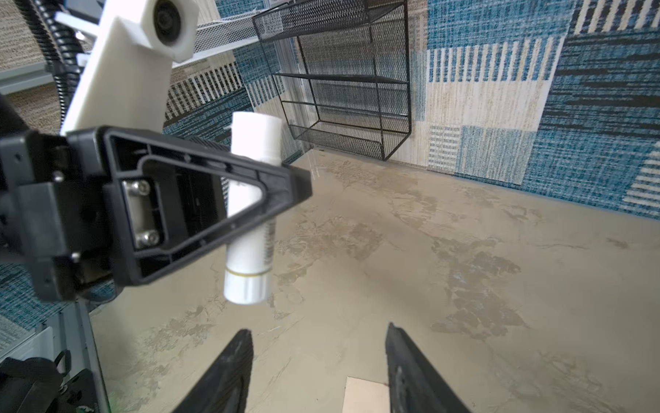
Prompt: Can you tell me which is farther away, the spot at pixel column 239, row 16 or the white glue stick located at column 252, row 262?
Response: The more distant is the spot at pixel column 239, row 16.

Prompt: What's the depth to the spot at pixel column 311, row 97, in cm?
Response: Close to 77.9 centimeters.

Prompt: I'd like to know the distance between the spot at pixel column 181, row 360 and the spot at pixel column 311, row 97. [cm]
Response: Around 70.1 centimeters, point to point.

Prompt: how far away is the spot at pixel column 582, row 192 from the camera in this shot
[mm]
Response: It's 480 millimeters away.

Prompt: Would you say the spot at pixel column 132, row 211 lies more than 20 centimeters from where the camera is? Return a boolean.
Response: False

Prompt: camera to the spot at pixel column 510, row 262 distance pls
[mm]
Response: It's about 403 millimeters away.

